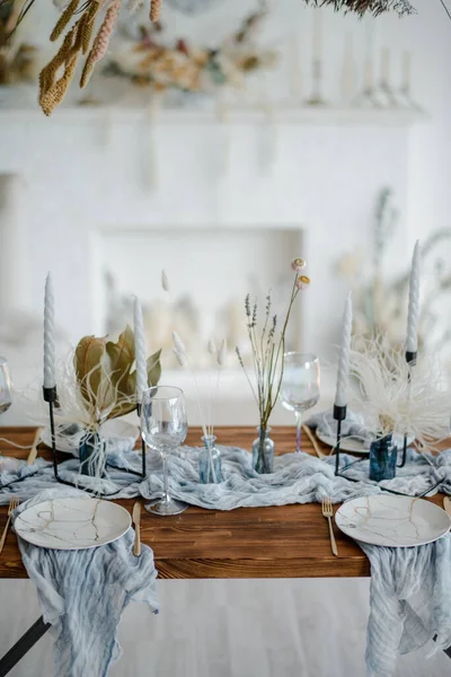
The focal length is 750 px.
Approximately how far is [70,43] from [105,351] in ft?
2.07

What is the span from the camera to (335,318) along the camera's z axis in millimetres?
3850

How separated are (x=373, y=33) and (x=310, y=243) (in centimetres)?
104

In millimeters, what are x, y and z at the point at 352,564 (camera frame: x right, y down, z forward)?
(212, 379, 1255)

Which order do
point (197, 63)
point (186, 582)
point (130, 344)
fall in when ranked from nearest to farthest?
point (130, 344), point (186, 582), point (197, 63)

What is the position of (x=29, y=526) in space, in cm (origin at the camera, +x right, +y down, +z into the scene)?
(-34, 33, 132)

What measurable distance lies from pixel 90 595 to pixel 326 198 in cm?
282

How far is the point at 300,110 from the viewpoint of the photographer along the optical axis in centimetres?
360

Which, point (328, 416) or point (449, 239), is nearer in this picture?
point (328, 416)

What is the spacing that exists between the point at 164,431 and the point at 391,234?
2.65 meters

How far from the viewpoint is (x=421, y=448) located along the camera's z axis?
5.57 ft

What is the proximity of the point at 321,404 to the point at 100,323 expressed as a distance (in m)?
1.21

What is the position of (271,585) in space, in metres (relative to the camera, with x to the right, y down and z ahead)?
(0.14, 0.75, 2.27)

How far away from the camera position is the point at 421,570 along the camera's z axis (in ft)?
4.16

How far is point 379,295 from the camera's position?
3730 mm

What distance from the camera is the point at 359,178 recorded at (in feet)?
12.2

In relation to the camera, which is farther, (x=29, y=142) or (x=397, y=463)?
(x=29, y=142)

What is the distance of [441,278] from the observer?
3877 millimetres

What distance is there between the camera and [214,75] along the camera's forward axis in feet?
11.8

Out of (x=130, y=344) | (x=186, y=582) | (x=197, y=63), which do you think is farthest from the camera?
(x=197, y=63)

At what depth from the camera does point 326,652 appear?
6.37 feet

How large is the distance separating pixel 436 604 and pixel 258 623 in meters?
0.93
